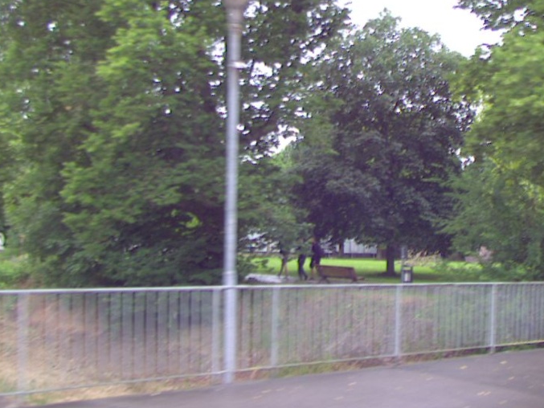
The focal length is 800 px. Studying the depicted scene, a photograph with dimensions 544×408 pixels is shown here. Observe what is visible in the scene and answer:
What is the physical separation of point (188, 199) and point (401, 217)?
35.9 ft

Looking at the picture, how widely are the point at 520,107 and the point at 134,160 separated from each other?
12.8 m

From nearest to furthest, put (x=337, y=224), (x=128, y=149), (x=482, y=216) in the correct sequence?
(x=482, y=216) → (x=128, y=149) → (x=337, y=224)

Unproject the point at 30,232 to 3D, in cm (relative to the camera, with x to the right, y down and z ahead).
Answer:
(-828, 98, 2817)

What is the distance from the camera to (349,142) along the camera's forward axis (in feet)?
116

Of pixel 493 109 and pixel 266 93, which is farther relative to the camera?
pixel 266 93

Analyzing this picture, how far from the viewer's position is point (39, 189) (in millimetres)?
30541

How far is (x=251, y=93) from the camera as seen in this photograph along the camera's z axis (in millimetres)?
25612

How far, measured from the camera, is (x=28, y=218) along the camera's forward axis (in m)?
29.8

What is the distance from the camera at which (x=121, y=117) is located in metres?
21.7

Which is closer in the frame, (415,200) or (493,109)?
(493,109)

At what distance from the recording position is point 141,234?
95.4 feet

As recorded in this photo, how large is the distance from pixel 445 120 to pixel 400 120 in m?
4.32

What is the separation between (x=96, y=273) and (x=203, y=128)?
10483mm

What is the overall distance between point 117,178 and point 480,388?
20.7m

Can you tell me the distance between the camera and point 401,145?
123ft

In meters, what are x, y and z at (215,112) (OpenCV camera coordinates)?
(-1.80, -2.88, 26.52)

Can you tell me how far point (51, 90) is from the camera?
83.4 ft

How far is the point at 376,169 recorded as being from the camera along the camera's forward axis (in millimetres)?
36974

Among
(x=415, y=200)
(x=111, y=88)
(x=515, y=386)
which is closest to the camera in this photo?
(x=515, y=386)

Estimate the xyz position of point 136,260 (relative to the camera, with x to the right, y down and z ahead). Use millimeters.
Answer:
(-4837, 1979, 29053)

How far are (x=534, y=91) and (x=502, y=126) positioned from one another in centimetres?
249

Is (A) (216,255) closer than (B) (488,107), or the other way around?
(B) (488,107)
